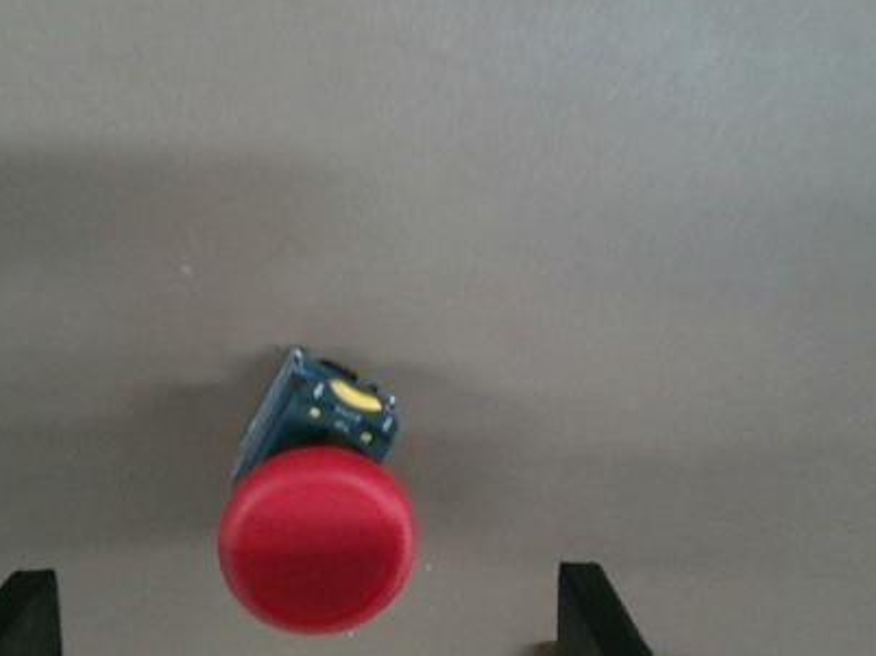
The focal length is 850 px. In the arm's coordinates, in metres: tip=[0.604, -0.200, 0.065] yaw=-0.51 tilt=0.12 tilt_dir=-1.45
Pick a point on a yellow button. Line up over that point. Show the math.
Yellow button: pixel (347, 393)
Going straight down, the gripper lands at: (313, 585)
Offset right in the picture ≈ 0.010 m
Offset up in the picture ≈ 0.026 m
Picture right, in the arm's axes = (cos(yaw), sin(yaw)) = (cos(-0.51), sin(-0.51)) = (0.873, -0.488)
Picture up, in the arm's axes = (-sin(yaw), cos(yaw)) = (0.488, 0.873)
Move = offset right × picture right + offset up × picture up = 0.010 × (0.873, -0.488) + 0.026 × (0.488, 0.873) = (0.021, 0.018) m
Target = tip + move = (0.604, -0.200) + (0.021, 0.018) = (0.625, -0.182) m
Distance to move = √(0.021² + 0.018²) = 0.028 m
Lined up to begin with (within 0.02 m)? 0.028 ≥ 0.02, so no
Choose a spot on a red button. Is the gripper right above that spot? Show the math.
Red button: pixel (319, 530)
Going straight down, the gripper lands at: (313, 585)
Offset right in the picture ≈ 0.002 m
Offset up in the picture ≈ 0.014 m
Picture right, in the arm's axes = (cos(yaw), sin(yaw)) = (cos(-0.51), sin(-0.51)) = (0.873, -0.488)
Picture up, in the arm's axes = (-sin(yaw), cos(yaw)) = (0.488, 0.873)
Move = offset right × picture right + offset up × picture up = 0.002 × (0.873, -0.488) + 0.014 × (0.488, 0.873) = (0.009, 0.011) m
Target = tip + move = (0.604, -0.200) + (0.009, 0.011) = (0.613, -0.189) m
Distance to move = √(0.009² + 0.011²) = 0.014 m
Lined up (within 0.02 m)? 0.014 < 0.02, so yes
